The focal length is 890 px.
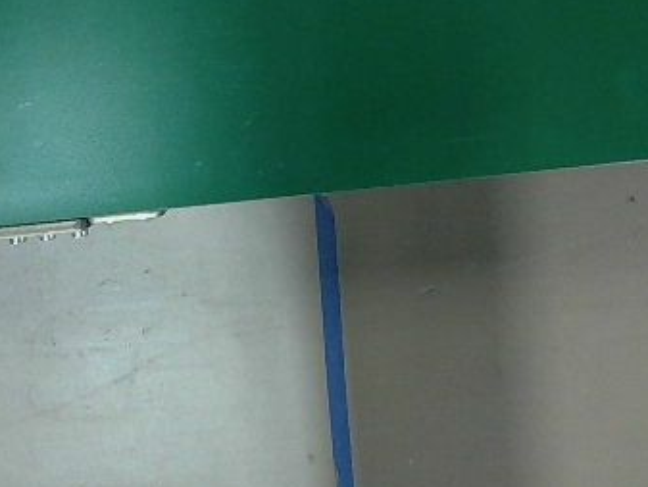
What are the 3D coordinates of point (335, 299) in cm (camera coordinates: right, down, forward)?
(0.6, 2.9, 47.6)

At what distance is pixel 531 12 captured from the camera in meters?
0.385

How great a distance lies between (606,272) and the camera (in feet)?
1.576

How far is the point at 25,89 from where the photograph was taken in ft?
1.245

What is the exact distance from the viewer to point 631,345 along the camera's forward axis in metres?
0.489

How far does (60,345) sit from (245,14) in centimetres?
20.9

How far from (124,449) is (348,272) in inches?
6.17

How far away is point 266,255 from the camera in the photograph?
0.469 m

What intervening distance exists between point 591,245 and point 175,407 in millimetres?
237

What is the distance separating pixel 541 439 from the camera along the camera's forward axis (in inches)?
19.60

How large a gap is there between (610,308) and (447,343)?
0.088 metres

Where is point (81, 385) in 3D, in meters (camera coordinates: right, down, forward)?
(-0.131, 0.077, 0.478)

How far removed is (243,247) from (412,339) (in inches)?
4.07

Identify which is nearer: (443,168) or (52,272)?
(443,168)

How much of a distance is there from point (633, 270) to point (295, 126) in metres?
0.208

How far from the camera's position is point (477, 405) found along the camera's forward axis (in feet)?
1.613

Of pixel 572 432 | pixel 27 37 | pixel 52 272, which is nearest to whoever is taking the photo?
pixel 27 37

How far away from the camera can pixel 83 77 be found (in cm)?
38.0

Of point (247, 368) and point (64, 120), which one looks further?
point (247, 368)

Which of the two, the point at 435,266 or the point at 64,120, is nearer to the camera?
the point at 64,120

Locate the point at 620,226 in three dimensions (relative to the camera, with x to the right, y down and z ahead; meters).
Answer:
(0.154, -0.009, 0.475)

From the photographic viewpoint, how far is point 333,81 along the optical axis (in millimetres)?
387

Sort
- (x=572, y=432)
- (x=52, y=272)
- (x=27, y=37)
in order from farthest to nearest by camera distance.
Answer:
(x=572, y=432) → (x=52, y=272) → (x=27, y=37)
